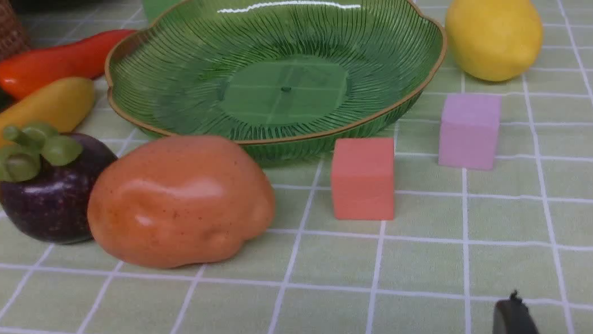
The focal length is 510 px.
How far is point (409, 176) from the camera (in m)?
0.330
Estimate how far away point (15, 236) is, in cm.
31.3
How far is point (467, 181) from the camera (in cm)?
32.3
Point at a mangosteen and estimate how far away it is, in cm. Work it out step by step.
Pixel: (51, 164)
Opposite edges: (30, 236), (63, 133)
Span in pixels = √((63 - 30)² + (236 - 133)²) = 108 px
Physical span ≈ 6.1 cm
Distance from the camera = focal length · physical span / span in pixels = 510 · 6.1 / 108 = 28.8 cm
